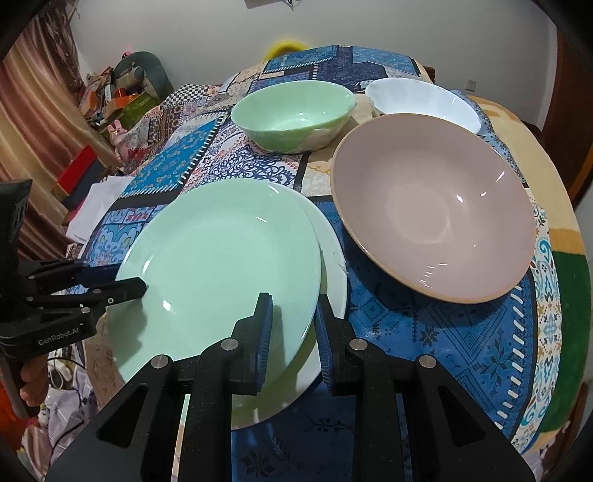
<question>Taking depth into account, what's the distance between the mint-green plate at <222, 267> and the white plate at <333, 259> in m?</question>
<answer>0.075</answer>
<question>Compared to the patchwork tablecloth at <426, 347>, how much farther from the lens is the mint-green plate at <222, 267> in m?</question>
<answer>0.043</answer>
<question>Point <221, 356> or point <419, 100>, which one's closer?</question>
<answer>point <221, 356></answer>
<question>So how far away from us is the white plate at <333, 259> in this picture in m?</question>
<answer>0.135</answer>
